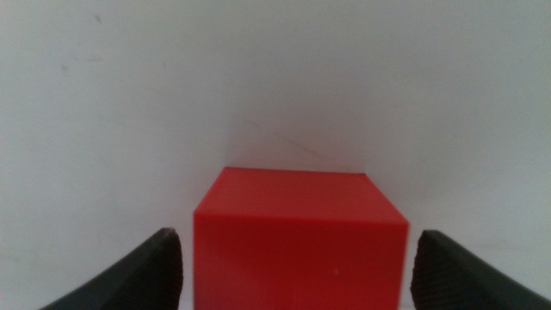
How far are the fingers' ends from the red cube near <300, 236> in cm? about 2.3 cm
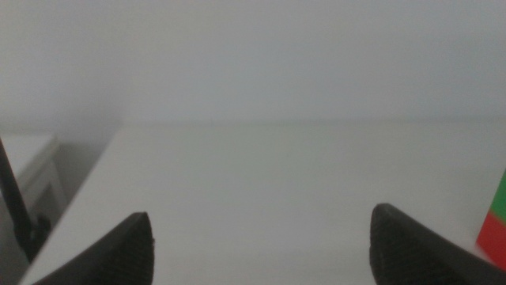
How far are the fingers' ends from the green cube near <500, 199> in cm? about 33.5 cm
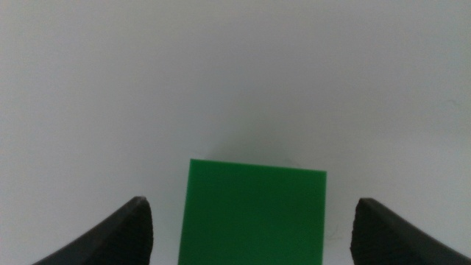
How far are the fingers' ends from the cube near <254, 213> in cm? about 0.3 cm
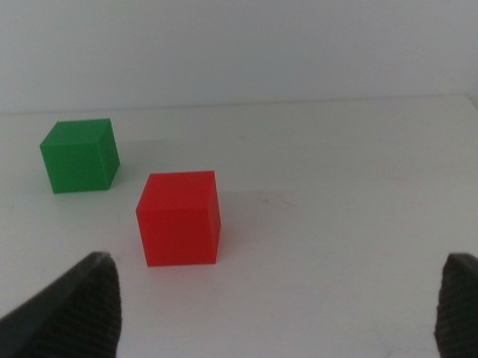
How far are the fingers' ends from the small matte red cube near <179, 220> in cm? about 25.9 cm
